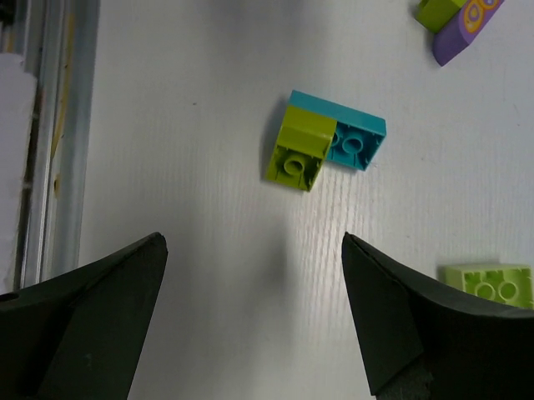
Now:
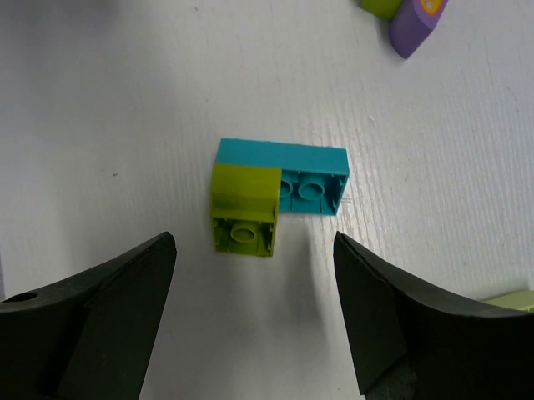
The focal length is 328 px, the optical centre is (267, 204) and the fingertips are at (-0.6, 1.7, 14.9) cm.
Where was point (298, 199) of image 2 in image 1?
[338, 151]
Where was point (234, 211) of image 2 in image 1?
[295, 143]
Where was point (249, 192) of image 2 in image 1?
[309, 131]
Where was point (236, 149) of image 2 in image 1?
[304, 99]
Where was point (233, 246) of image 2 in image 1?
[281, 176]
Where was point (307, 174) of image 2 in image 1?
[353, 130]
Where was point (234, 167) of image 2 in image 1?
[301, 110]
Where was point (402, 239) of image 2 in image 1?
[409, 204]
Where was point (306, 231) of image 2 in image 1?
[338, 180]
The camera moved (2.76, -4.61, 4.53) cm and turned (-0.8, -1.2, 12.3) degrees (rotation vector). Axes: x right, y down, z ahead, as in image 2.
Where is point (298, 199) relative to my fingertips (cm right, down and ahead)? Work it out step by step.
Match in image 1: (338, 151)
Lens distortion: small
Corrected for the turn = (338, 151) rotated by (0.8, 1.2, -12.3) degrees = (332, 131)
Parallax in y = 131 - 199 = -68 px
Pixels from centre = 131 - 204 = -73 px
Depth = (focal length · move down - pixels from centre · move ahead) / parallax = (328 · (-4.61) - (-73) · 4.53) / (-68) = (-1512.08 - (-330.69)) / (-68) = -1181.39 / (-68) = 17.4 cm
Right of the camera = (x - centre x) · depth / focal length = (298 - 267) · 17.4 / 328 = 1.6 cm
Down from the camera = (y - centre y) · depth / focal length = (199 - 204) · 17.4 / 328 = -0.3 cm
From the fingertips = (right, down, depth) - fingertips = (1.6, -0.3, 17.4) - (-0.6, 1.7, 14.9) = (2.2, -2.0, 2.5) cm
Between the fingers? no
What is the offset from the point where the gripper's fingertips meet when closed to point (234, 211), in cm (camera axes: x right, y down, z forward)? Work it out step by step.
Match in image 1: (295, 143)
Lens distortion: small
Corrected for the turn = (295, 143) rotated by (0.8, 1.2, -12.3) degrees = (288, 133)
Parallax in y = 133 - 211 = -78 px
Pixels from centre = 133 - 204 = -71 px
Depth = (focal length · move down - pixels from centre · move ahead) / parallax = (328 · (-4.61) - (-71) · 4.53) / (-78) = (-1512.08 - (-321.63)) / (-78) = -1190.45 / (-78) = 15.3 cm
Right of the camera = (x - centre x) · depth / focal length = (234 - 267) · 15.3 / 328 = -1.5 cm
Down from the camera = (y - centre y) · depth / focal length = (211 - 204) · 15.3 / 328 = 0.3 cm
From the fingertips = (right, down, depth) - fingertips = (-1.5, 0.3, 15.3) - (-0.6, 1.7, 14.9) = (-0.9, -1.4, 0.4) cm
Between the fingers? maybe
